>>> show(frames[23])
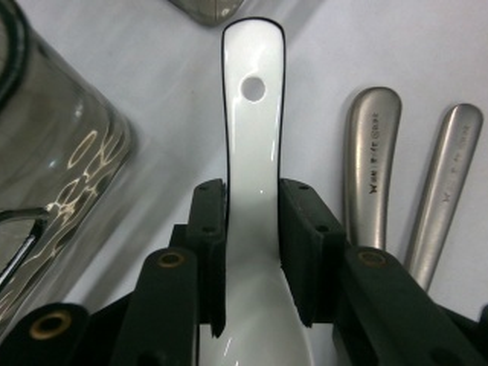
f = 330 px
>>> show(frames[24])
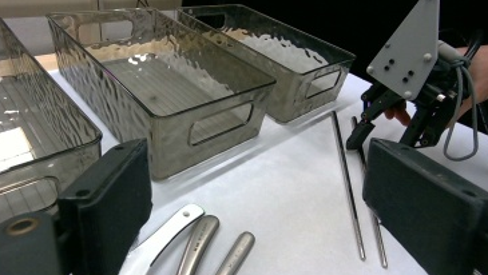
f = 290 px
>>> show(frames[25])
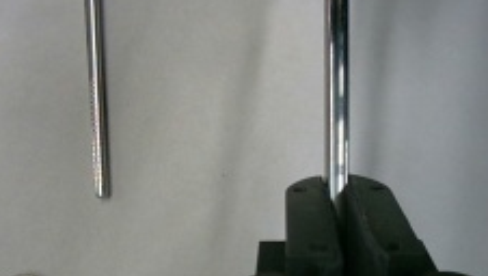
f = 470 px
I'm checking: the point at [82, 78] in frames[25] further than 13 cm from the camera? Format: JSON {"answer": true}
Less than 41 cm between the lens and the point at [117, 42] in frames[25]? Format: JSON {"answer": true}
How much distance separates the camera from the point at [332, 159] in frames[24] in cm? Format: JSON {"answer_cm": 35.6}
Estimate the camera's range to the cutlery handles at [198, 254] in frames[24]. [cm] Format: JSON {"answer_cm": 22.2}
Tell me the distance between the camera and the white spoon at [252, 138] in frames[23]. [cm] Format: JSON {"answer_cm": 9.7}
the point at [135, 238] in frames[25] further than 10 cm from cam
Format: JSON {"answer": true}
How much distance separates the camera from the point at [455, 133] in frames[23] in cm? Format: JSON {"answer_cm": 12.8}
